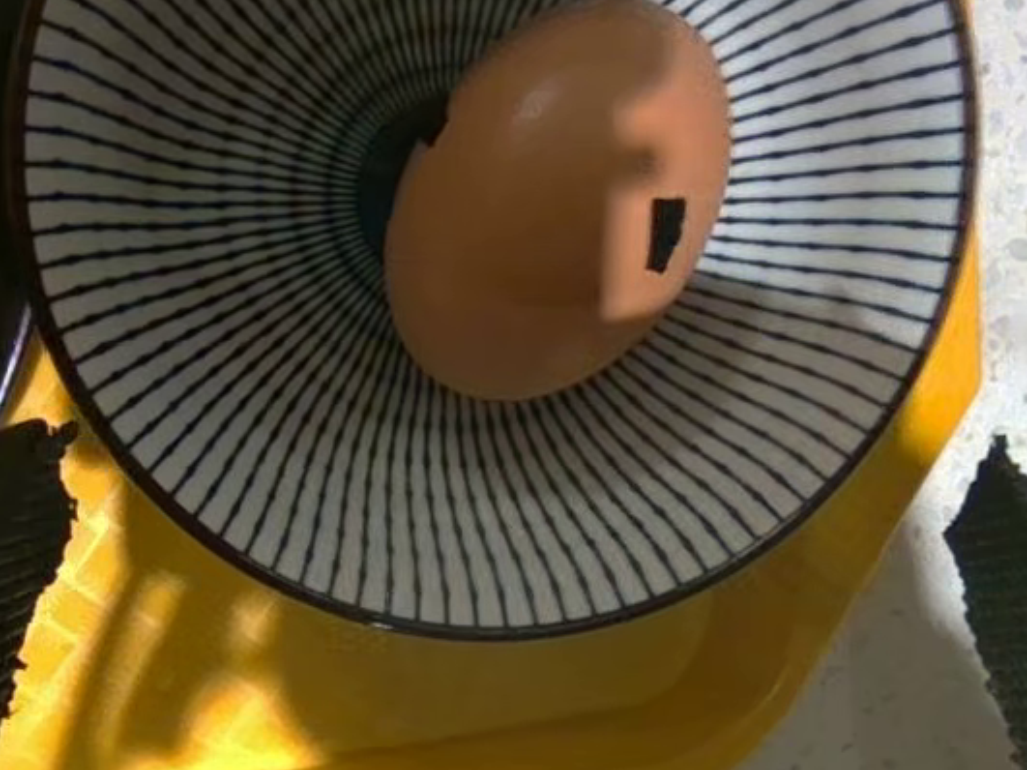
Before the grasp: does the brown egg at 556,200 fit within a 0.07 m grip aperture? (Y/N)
Y
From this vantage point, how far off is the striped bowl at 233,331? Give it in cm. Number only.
17.9
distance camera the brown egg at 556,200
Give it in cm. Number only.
16.3
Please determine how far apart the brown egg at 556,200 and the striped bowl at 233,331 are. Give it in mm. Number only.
49
